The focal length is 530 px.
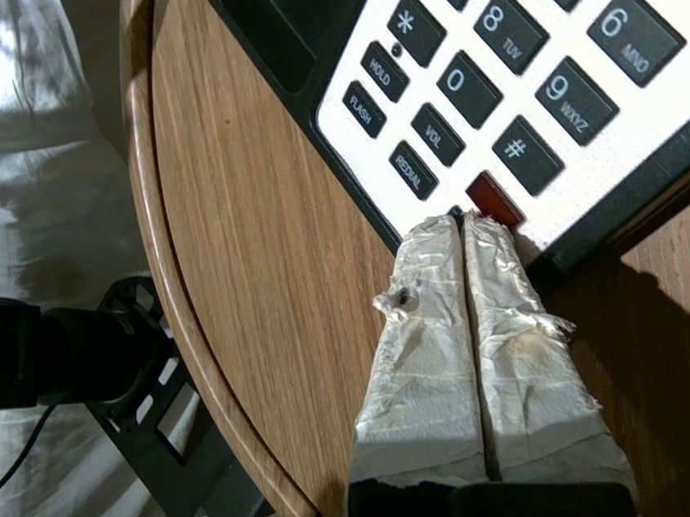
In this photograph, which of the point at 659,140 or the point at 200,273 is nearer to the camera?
the point at 659,140

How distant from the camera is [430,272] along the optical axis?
100 millimetres

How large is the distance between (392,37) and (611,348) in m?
0.102

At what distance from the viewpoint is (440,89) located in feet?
0.391

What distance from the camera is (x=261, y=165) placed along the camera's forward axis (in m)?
0.234

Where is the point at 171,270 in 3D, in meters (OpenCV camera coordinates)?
(-0.093, 0.007, 0.299)

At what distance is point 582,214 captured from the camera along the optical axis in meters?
0.101

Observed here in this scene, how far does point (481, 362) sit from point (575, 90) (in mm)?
54

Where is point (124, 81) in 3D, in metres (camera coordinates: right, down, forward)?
(-0.115, -0.093, 0.292)

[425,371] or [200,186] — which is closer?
[425,371]

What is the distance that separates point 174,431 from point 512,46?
20.32 inches

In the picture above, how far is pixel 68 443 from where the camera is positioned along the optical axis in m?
0.769

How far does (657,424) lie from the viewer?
0.435 ft

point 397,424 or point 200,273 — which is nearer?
point 397,424

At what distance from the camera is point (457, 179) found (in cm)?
12.4

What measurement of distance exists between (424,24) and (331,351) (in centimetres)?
14.3

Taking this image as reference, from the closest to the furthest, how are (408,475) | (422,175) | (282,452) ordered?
(408,475), (422,175), (282,452)

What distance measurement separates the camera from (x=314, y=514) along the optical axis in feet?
0.801

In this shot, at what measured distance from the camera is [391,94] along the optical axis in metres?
0.131

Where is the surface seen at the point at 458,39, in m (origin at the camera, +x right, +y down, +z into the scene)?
(0.025, -0.048, 0.113)

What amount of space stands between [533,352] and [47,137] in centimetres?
49.4

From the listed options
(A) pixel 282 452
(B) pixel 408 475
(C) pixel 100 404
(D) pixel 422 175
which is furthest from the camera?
(C) pixel 100 404

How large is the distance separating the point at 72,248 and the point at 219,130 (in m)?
0.396
